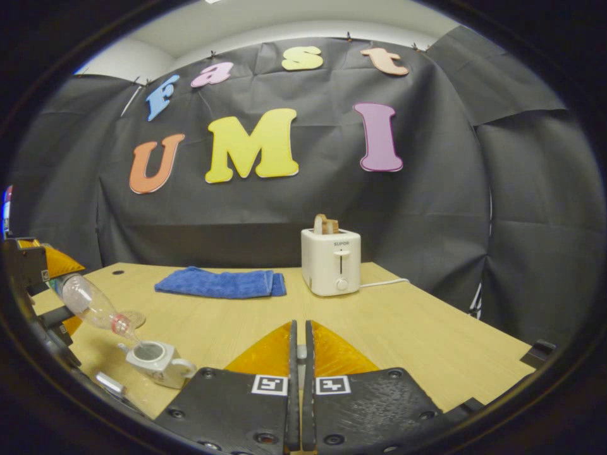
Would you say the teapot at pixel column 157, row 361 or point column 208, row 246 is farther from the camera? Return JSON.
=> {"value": "point column 208, row 246"}
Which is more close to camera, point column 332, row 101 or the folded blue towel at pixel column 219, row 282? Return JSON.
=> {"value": "folded blue towel at pixel column 219, row 282"}
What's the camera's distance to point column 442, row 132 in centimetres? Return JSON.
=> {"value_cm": 59.3}
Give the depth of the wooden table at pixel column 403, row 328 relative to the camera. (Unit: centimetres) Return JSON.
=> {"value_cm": 28.7}
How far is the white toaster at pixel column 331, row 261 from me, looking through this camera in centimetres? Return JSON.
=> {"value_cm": 45.5}
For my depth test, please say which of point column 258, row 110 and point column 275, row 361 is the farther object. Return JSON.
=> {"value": "point column 258, row 110"}
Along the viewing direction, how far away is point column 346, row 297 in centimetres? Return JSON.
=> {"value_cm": 45.3}
